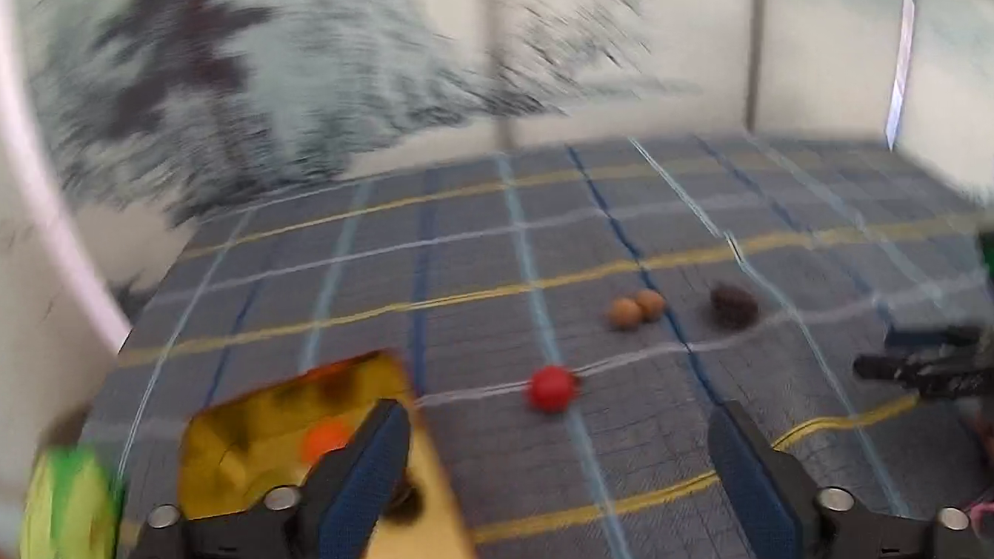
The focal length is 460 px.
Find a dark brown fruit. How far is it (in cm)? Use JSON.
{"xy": [735, 304], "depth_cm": 34.4}
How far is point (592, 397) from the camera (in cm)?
31.3
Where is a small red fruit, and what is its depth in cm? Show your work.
Pixel: (553, 388)
Edge pixels: (528, 381), (576, 397)
Apparent span = √((576 - 528)² + (397 - 381)²) = 51 px
Real span ≈ 3.4 cm
Depth = focal length × real span / apparent span = 460 × 3.4 / 51 = 30.7 cm
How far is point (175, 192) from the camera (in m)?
0.62
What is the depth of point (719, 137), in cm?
70.9
